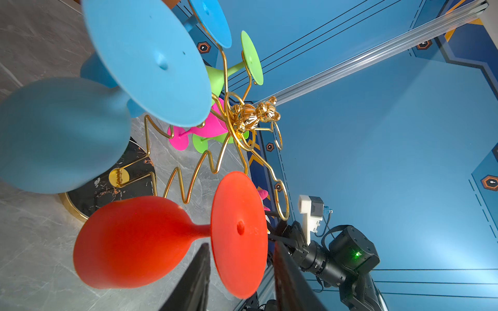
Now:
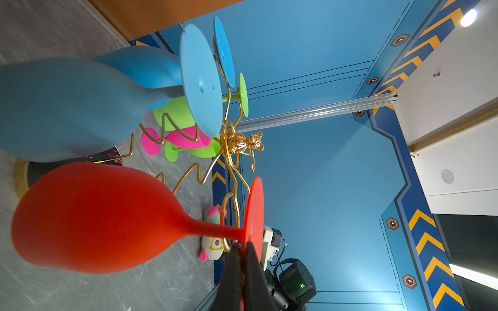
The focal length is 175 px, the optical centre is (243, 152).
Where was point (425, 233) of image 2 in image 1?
out of view
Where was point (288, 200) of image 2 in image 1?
[336, 172]
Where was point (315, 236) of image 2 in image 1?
[374, 208]
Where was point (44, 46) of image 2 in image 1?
[58, 67]
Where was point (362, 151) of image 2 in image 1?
[433, 94]
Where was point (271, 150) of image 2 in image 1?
[307, 120]
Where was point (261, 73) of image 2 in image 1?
[280, 32]
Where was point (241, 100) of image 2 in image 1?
[249, 66]
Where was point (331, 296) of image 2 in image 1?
[404, 274]
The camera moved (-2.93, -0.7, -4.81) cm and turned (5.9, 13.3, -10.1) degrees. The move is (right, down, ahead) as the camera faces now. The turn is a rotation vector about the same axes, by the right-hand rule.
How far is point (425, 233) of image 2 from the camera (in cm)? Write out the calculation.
In image 1: out of view, so can't triangulate
Estimated depth ≈ 70.2 cm
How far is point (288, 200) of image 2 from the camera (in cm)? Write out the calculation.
In image 1: (336, 172)
Lens distortion: small
Without the rotation = (336, 172) rotated by (-5.9, -13.3, 10.1) degrees = (284, 200)
Disparity in x = 284 - 288 = -4 px, too small to triangulate
Estimated depth ≈ 86.1 cm
